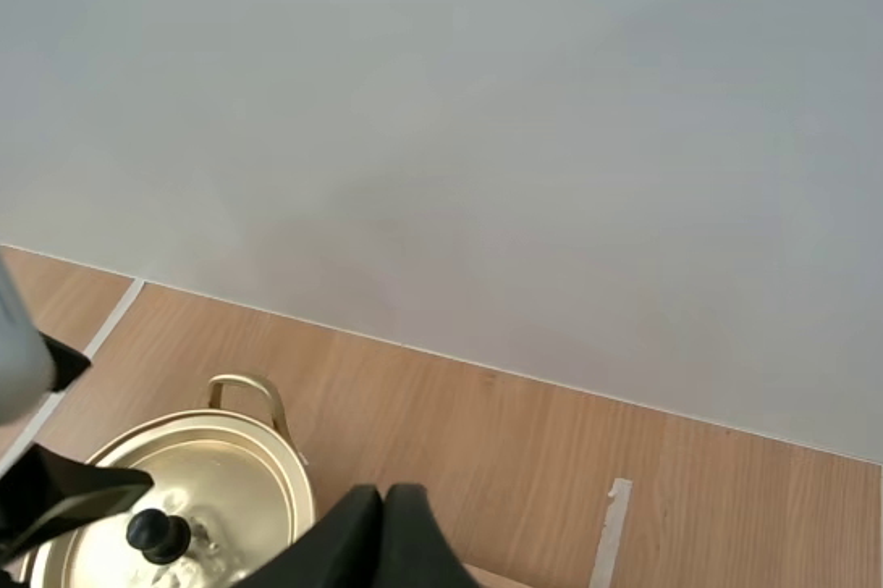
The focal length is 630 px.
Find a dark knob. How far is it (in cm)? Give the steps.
Location: (156, 533)
Opposite edges: (129, 527), (188, 547)
Size in pixels = sqrt((188 - 129)^2 + (547 - 527)^2) = 62 px
Real size: about 3.3 cm
Depth = focal length * real size / size in pixels = 630 * 3.3 / 62 = 33.5 cm
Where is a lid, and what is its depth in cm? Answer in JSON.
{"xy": [228, 504], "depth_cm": 36.8}
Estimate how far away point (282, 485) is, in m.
0.38
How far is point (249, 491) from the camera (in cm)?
37.3
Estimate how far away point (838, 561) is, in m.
0.38
